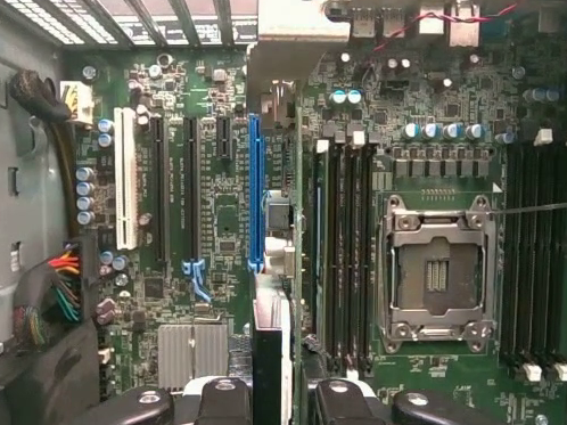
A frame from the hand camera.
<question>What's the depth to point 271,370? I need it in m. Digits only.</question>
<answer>0.119</answer>
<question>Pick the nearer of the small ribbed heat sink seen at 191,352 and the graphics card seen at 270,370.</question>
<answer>graphics card</answer>
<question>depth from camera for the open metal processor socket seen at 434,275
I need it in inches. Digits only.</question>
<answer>11.6</answer>
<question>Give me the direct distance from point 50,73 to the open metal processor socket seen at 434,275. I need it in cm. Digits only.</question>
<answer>26.9</answer>
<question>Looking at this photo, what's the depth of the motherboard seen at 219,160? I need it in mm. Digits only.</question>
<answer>282</answer>
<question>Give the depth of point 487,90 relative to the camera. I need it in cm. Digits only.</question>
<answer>29.1</answer>
